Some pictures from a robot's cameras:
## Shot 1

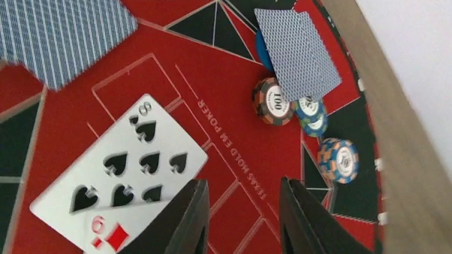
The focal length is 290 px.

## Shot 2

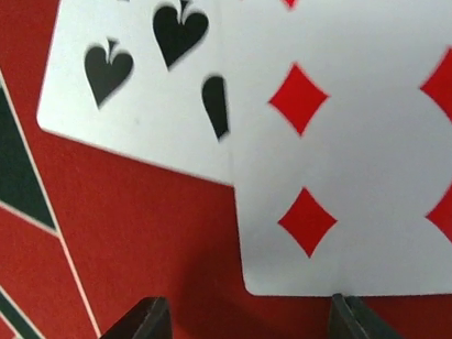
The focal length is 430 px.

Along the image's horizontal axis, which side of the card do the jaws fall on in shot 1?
right
